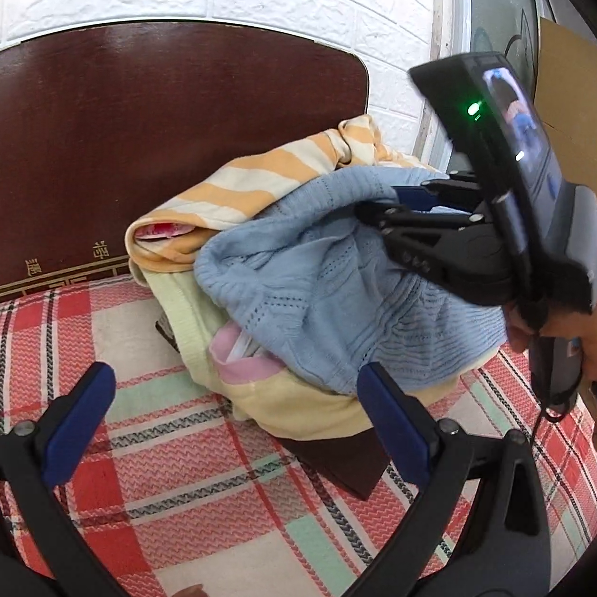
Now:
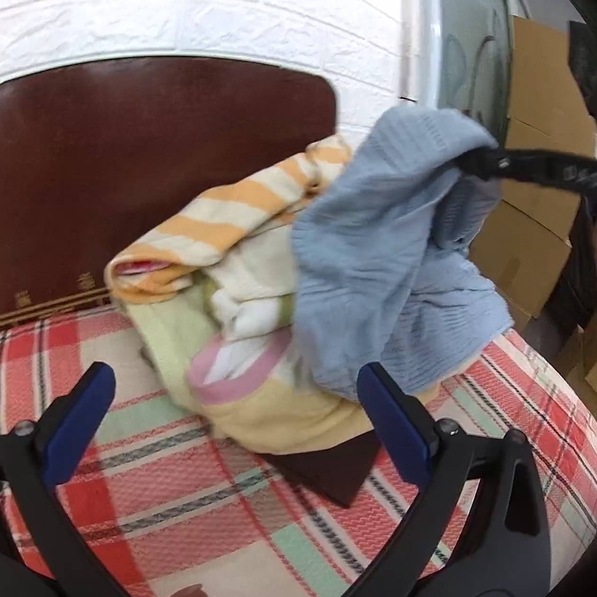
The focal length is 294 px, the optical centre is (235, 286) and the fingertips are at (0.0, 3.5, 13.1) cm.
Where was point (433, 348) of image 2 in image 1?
[456, 339]
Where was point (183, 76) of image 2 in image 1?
[213, 43]
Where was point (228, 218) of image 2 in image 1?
[257, 186]
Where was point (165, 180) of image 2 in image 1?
[189, 147]
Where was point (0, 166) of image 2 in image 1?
[15, 128]
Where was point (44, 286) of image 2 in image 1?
[56, 255]
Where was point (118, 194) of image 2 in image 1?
[139, 160]
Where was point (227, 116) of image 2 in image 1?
[257, 86]
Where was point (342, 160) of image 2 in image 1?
[371, 140]
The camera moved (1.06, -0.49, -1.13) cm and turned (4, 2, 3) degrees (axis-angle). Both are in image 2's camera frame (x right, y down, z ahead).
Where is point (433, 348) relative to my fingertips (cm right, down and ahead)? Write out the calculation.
Same point in image 1: (456, 339)
Lens distortion: too large to triangulate
Depth by eye ~ 19.5 cm
Right of the camera ~ 16.1 cm
Down from the camera ~ 5.1 cm
Offset = (right, down, depth) - fingertips = (16.1, 5.1, 19.5) - (0.0, 3.5, 13.1) = (16.1, 1.6, 6.4) cm
Would closing now pinch that exact spot? no
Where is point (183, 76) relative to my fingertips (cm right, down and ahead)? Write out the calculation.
Same point in image 1: (213, 43)
Lens distortion: too large to triangulate
Depth by eye ~ 20.5 cm
Right of the camera ~ -4.6 cm
Down from the camera ~ -18.2 cm
Offset = (right, down, depth) - fingertips = (-4.6, -18.2, 20.5) - (0.0, 3.5, 13.1) = (-4.6, -21.7, 7.4) cm
Would closing now pinch that exact spot? no
